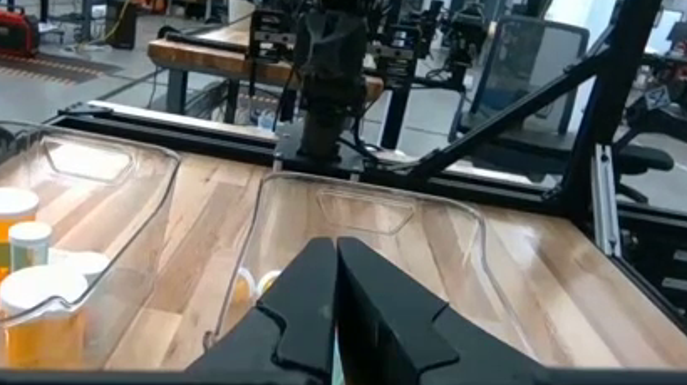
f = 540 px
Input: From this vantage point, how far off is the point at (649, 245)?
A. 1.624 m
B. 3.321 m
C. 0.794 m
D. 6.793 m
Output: C
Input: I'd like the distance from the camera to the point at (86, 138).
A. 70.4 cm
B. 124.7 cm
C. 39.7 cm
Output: A
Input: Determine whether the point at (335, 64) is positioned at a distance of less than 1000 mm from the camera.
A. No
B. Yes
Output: B
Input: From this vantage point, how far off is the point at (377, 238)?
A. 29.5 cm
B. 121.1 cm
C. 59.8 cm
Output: C
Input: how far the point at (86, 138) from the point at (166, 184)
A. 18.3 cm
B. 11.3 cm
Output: A
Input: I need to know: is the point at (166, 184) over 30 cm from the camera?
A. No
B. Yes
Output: B
